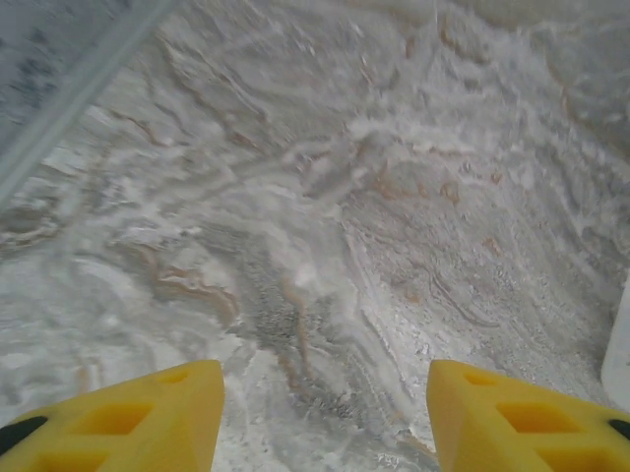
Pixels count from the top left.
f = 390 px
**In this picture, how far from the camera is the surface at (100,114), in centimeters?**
25.1 cm

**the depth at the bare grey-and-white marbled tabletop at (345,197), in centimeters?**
24.7 cm

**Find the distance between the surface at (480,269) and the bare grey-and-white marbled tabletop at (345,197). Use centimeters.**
9.6 cm

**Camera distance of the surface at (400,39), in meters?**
0.279 m

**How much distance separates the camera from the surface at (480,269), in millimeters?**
240 mm

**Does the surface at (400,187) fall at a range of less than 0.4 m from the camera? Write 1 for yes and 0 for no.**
1

